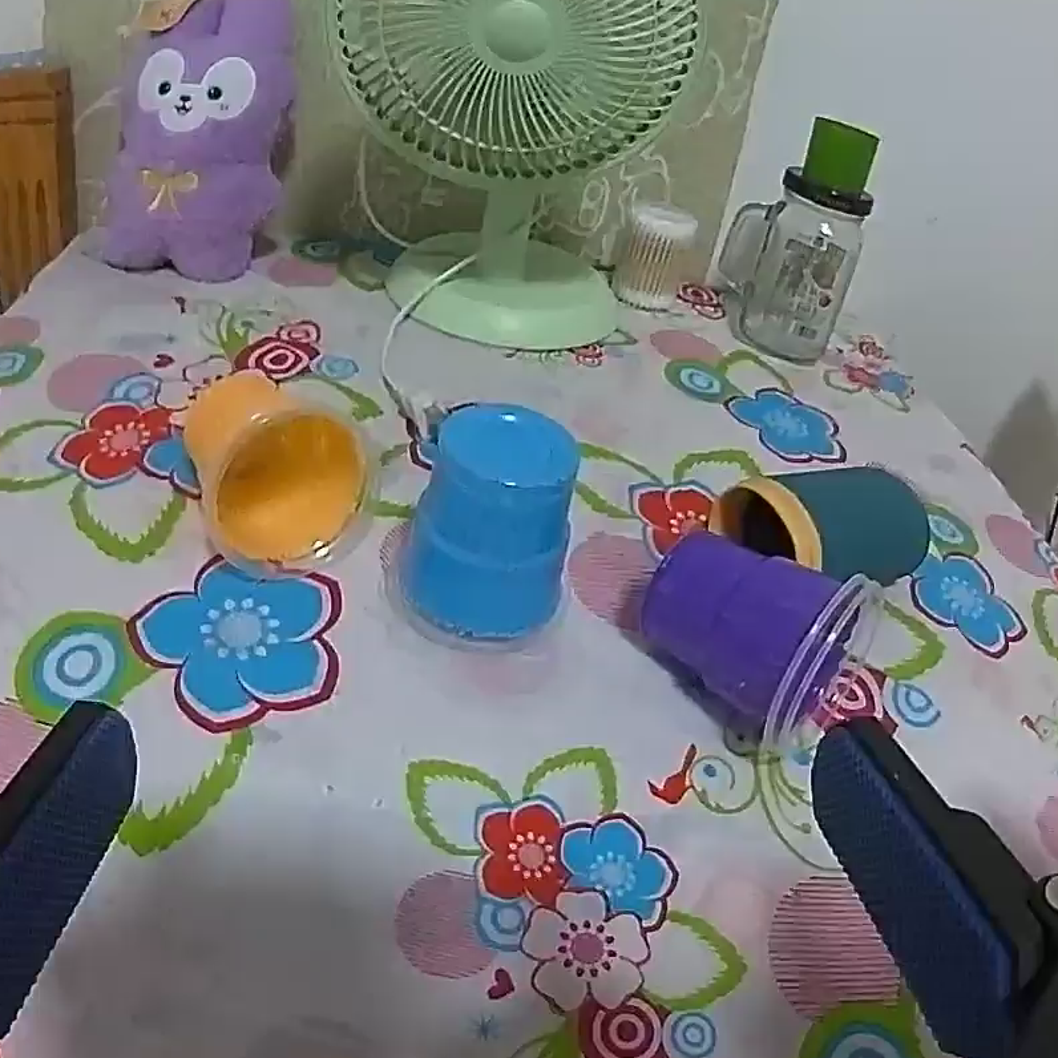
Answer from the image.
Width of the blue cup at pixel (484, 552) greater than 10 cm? no
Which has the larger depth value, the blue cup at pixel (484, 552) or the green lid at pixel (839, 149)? green lid
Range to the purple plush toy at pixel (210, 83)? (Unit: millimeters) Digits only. 516
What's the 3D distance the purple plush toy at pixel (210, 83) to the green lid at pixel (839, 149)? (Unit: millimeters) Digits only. 456
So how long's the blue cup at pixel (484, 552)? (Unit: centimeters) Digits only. 9.3
